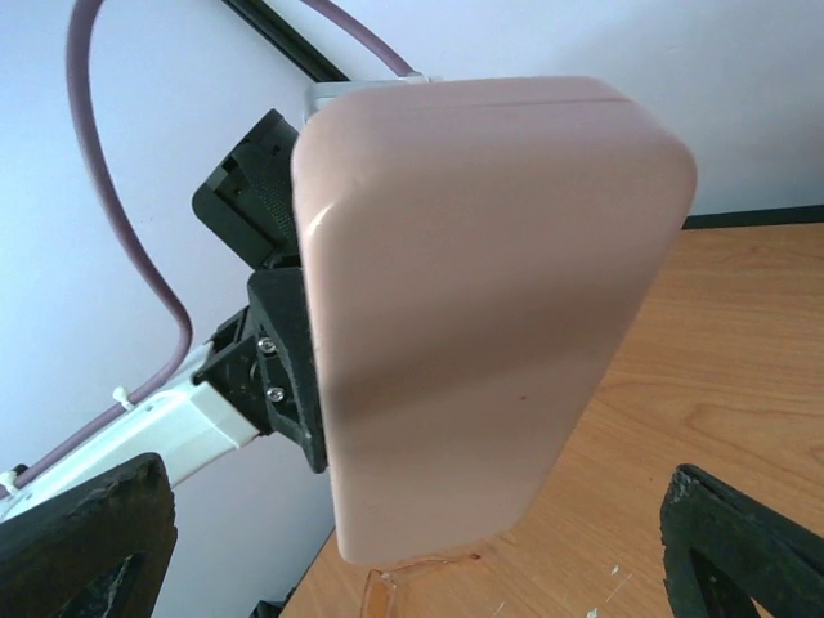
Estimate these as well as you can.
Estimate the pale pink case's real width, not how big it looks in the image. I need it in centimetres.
6 centimeters.
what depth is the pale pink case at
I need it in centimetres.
8 centimeters.
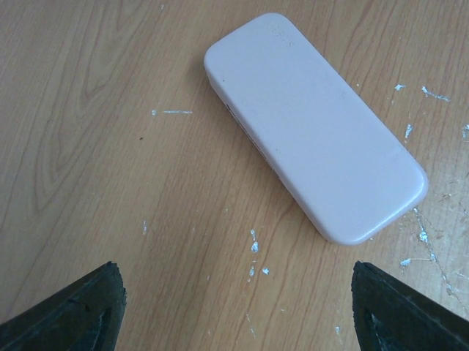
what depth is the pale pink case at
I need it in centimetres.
17 centimeters.
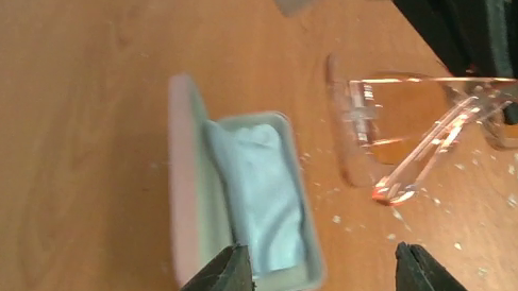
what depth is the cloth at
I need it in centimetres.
33 centimeters.
